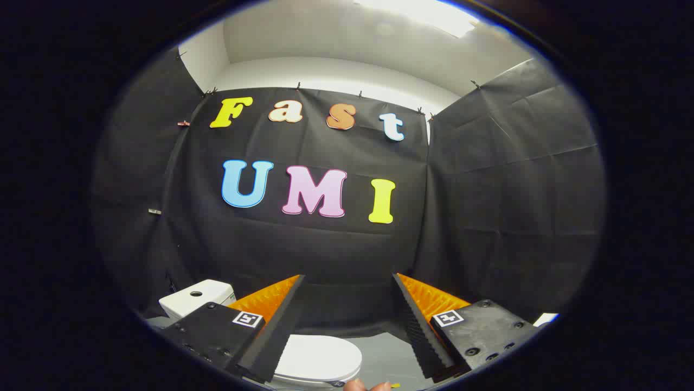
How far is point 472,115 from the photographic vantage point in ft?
2.36

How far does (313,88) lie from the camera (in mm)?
1063

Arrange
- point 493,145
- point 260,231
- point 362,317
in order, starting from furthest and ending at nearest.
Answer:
1. point 362,317
2. point 260,231
3. point 493,145

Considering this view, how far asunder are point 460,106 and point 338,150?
0.89m

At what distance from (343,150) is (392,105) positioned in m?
0.63

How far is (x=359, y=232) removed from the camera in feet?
3.31

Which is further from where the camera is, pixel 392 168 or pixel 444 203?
pixel 392 168

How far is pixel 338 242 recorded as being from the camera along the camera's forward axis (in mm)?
975

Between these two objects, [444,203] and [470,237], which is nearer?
[470,237]

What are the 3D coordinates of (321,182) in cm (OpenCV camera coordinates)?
(-17.4, -10.1, 99.6)

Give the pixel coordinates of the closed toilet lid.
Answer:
(320,358)

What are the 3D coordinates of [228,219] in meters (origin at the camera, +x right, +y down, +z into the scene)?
(-0.720, 0.144, 0.824)

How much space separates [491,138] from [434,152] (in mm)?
478

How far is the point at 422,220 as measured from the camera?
1102 mm

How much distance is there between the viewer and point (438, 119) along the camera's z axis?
1038mm

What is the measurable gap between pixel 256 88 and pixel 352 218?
4.346 ft

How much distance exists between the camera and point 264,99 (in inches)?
37.12

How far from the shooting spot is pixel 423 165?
1.13 meters
